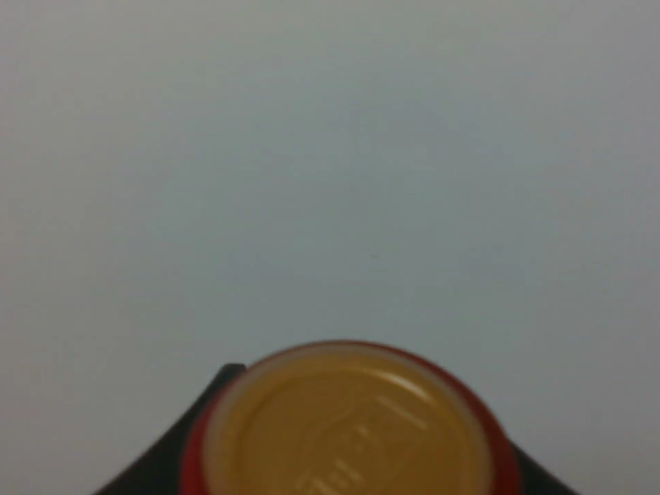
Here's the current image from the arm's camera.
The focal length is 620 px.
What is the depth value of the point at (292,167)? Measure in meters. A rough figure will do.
About 0.36 m
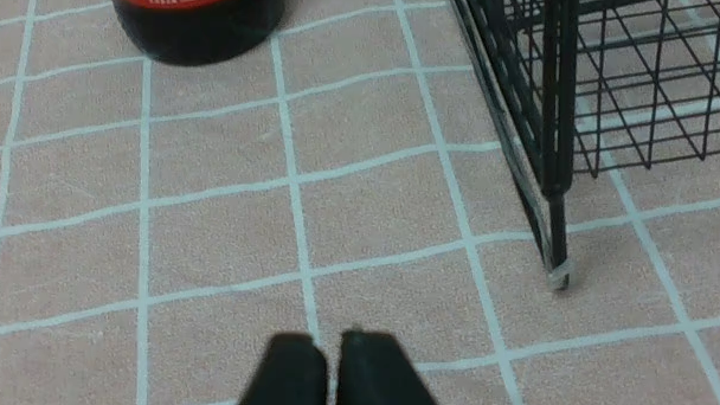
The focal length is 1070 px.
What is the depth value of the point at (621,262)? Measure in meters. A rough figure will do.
About 0.30 m
